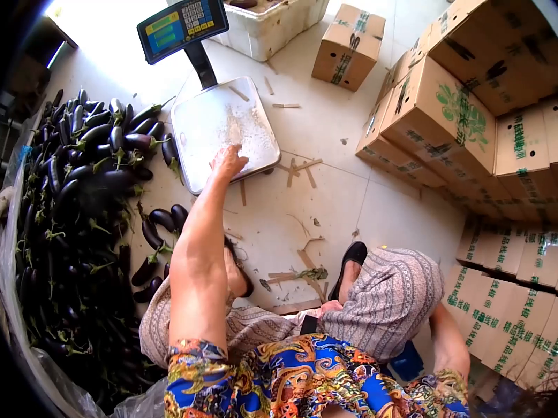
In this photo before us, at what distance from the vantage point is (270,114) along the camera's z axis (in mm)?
697

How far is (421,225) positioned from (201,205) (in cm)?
76.1

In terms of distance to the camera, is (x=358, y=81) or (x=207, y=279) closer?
(x=207, y=279)

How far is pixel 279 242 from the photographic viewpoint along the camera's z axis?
2.267 feet

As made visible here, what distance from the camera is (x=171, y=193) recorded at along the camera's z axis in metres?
0.689

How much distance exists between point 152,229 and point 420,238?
100.3 cm

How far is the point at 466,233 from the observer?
655mm

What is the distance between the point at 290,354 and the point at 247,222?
1.516 ft

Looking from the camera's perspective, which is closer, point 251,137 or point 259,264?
point 251,137

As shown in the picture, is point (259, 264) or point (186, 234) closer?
point (186, 234)

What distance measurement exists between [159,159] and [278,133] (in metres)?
0.448

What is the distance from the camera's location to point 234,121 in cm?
60.5

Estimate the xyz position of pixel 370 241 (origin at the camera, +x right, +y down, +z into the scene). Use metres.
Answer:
(0.315, 0.114, 0.690)

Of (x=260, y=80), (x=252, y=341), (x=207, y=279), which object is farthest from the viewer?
(x=260, y=80)

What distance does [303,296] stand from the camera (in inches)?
27.02

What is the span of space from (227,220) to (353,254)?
42.9 centimetres

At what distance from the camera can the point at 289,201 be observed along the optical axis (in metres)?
0.692

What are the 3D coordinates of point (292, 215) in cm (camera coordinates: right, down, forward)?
(4.3, 2.0, 68.8)

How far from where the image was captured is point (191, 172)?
597 mm

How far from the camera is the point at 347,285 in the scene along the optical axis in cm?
60.3

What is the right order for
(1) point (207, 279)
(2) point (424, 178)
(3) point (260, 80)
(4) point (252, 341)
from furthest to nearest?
(3) point (260, 80), (2) point (424, 178), (4) point (252, 341), (1) point (207, 279)

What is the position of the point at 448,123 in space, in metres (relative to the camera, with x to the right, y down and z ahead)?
(0.373, -0.198, 0.338)

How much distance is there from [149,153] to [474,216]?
51.87 inches
